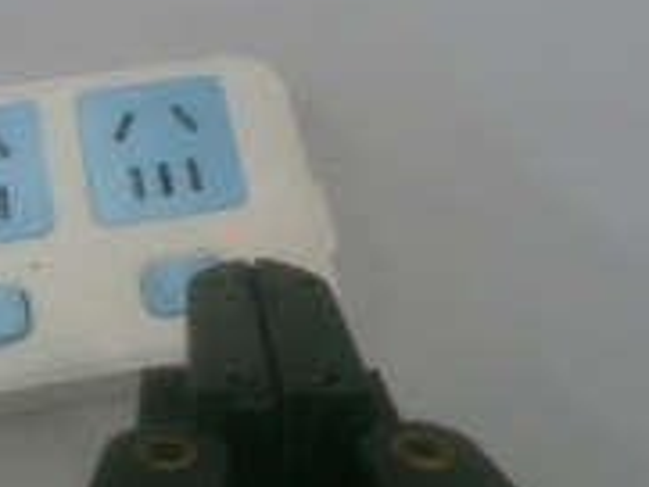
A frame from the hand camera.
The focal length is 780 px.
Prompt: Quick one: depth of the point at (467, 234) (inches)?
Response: 8.4

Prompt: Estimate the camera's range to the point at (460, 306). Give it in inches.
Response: 8.1

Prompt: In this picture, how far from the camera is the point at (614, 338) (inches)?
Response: 8.3

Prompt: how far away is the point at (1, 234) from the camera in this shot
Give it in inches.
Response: 6.1

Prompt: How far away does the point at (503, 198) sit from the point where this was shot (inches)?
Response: 8.6

